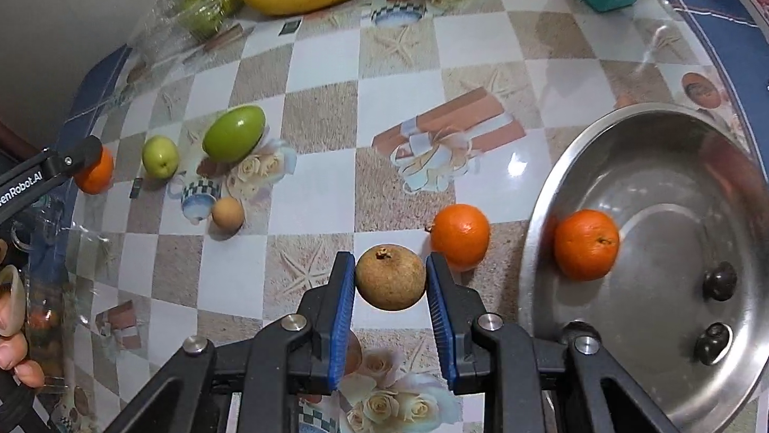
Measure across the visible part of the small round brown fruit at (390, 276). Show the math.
Actual size ~ 2.4 cm
Endpoints: (390, 244), (390, 310)
Size in the image = 310 - 244 = 66 px
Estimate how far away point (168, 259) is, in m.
0.234
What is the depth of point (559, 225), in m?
0.160
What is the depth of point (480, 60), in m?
0.233
